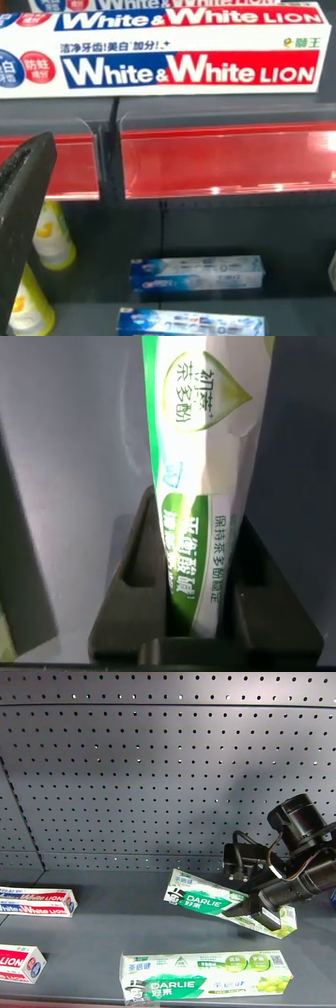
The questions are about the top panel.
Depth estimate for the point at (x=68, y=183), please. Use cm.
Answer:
Close to 23.3cm.
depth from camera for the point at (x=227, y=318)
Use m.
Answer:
It's roughly 0.534m from the lens.
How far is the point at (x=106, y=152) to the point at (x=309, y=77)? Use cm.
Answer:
I'd say 12.9cm.
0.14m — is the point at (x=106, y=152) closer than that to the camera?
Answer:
no
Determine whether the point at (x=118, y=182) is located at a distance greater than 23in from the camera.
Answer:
no
